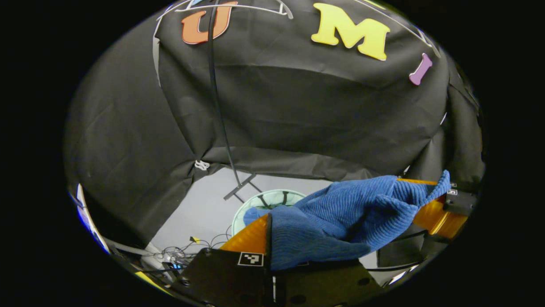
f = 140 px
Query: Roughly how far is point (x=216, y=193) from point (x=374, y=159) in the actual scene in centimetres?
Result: 110.2
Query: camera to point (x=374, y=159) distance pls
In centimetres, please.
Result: 80.0
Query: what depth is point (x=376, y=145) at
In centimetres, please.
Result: 70.6
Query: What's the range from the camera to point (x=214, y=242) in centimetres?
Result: 59.1
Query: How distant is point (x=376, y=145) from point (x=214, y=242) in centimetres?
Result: 115.7
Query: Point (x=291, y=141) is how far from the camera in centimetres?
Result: 79.8
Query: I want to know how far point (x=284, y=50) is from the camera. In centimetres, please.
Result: 41.0
